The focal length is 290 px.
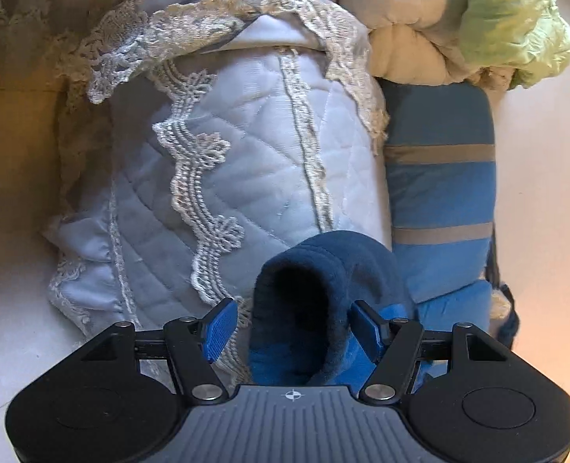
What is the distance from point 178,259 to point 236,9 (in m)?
0.17

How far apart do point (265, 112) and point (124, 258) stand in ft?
0.55

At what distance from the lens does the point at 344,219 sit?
20.0 cm

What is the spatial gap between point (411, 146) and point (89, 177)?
595 mm

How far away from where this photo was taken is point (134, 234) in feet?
0.70

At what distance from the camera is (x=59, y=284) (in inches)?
10.39

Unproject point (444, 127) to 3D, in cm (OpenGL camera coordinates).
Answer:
(34.9, 23.0, -54.5)

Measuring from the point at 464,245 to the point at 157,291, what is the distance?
69.5 cm

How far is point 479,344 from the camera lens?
0.239 ft

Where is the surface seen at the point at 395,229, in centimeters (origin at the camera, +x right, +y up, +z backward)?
(25.9, 0.6, -65.5)

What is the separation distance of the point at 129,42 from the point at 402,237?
647mm

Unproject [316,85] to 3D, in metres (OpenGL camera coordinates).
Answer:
(0.022, 0.104, -0.188)

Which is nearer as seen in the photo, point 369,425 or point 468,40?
point 369,425

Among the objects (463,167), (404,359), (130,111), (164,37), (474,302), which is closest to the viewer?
(404,359)

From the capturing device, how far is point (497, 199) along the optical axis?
89.6cm

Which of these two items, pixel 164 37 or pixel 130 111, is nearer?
pixel 164 37

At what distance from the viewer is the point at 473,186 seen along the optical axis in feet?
1.94

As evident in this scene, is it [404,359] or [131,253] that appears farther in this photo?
[131,253]

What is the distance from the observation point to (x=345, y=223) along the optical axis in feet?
0.66

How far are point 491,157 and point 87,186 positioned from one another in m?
0.79

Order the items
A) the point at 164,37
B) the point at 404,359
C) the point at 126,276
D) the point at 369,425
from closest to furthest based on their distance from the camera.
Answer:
1. the point at 369,425
2. the point at 404,359
3. the point at 164,37
4. the point at 126,276

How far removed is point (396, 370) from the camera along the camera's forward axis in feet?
0.21

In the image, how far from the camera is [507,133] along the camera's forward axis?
80.7cm
